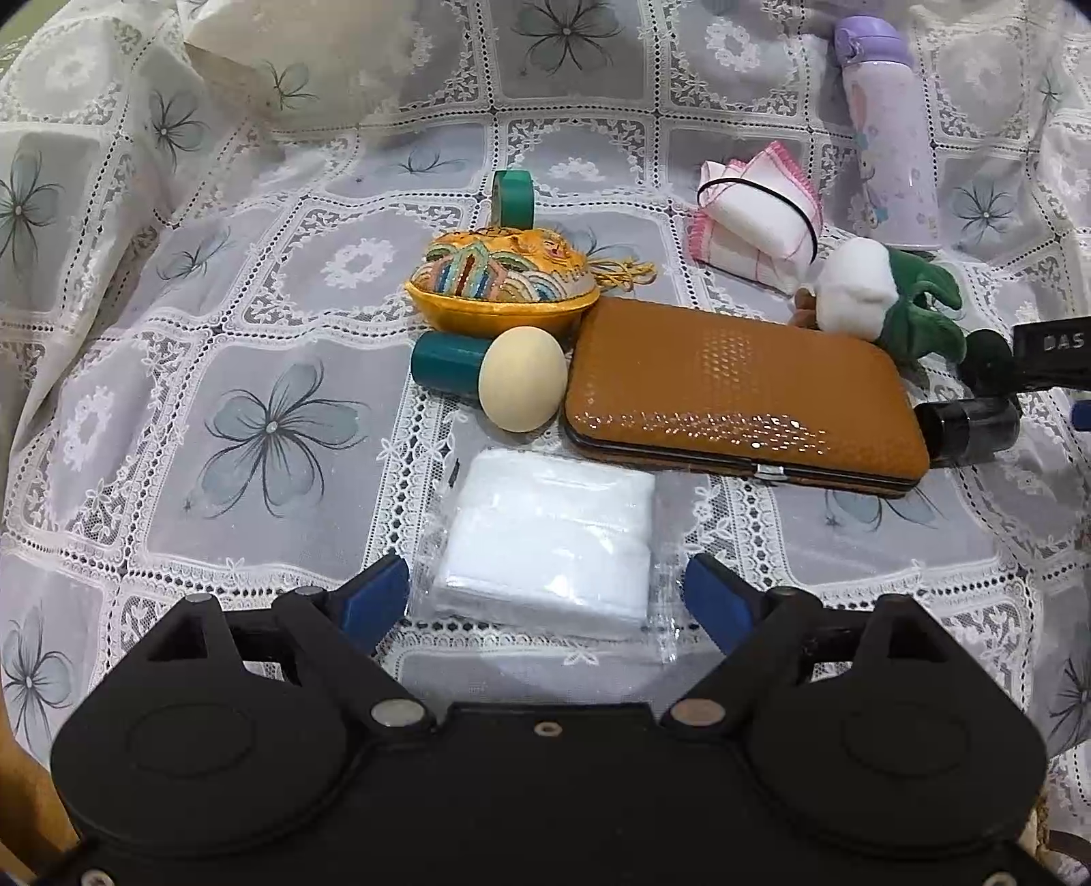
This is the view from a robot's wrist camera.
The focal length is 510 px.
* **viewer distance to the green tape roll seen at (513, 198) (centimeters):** 23.7
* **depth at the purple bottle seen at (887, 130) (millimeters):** 251
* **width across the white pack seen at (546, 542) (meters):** 0.058
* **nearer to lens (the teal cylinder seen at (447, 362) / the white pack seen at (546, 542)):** white pack
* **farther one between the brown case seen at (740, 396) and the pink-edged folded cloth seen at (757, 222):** pink-edged folded cloth
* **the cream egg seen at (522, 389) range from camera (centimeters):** 17.4
